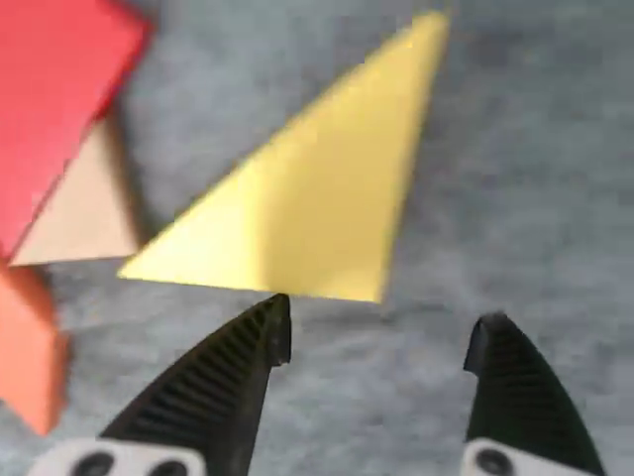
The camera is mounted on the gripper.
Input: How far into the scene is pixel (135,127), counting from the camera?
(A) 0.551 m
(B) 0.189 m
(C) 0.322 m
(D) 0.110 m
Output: (D) 0.110 m
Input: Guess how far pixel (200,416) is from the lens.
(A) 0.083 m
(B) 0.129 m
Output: (A) 0.083 m
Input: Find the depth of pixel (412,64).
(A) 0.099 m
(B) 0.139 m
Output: (A) 0.099 m
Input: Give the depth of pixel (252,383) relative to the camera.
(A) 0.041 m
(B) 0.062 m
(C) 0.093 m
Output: (C) 0.093 m
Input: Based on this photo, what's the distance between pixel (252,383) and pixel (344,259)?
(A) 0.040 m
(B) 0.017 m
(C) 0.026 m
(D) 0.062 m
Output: (A) 0.040 m
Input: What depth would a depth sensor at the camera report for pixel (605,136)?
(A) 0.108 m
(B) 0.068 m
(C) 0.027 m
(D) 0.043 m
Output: (A) 0.108 m
